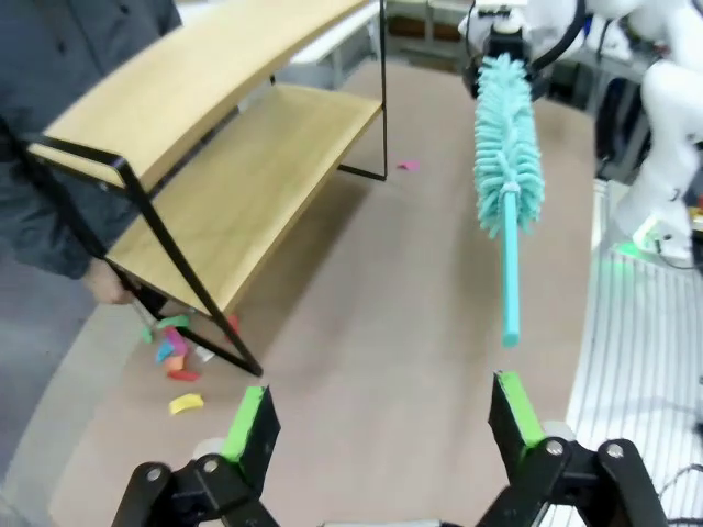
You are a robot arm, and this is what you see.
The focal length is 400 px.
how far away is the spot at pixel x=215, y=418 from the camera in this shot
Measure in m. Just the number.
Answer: 0.48
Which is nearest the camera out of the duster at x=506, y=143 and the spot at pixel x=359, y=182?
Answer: duster at x=506, y=143
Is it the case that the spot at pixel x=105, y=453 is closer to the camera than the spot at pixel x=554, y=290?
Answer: yes
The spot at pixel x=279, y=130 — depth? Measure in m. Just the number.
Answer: 0.54
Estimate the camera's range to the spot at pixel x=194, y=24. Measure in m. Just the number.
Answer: 0.40
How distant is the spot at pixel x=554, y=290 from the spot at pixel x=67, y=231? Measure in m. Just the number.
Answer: 0.80
